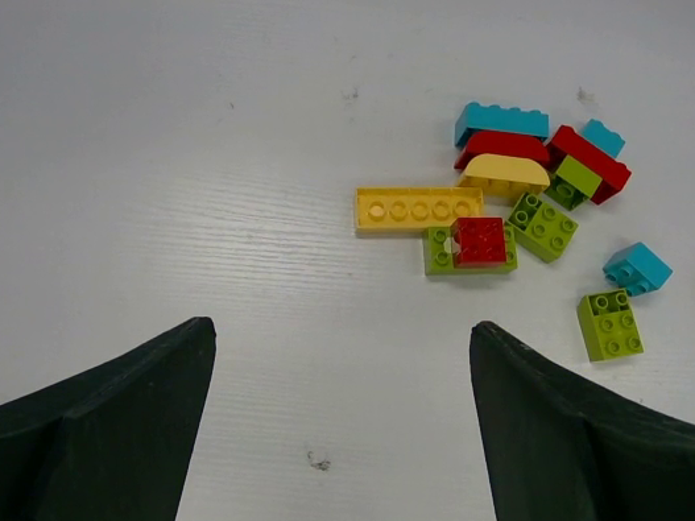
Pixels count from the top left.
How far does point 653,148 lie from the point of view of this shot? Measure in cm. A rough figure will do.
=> Point 653,148 sits about 42 centimetres away.
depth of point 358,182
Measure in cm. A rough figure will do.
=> Looks like 39 centimetres.
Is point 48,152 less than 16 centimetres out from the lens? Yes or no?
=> No.
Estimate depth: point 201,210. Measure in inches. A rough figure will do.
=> The camera is 15 inches from point 201,210.
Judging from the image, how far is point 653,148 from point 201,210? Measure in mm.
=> Roughly 362 millimetres.
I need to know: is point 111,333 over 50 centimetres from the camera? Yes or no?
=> No.
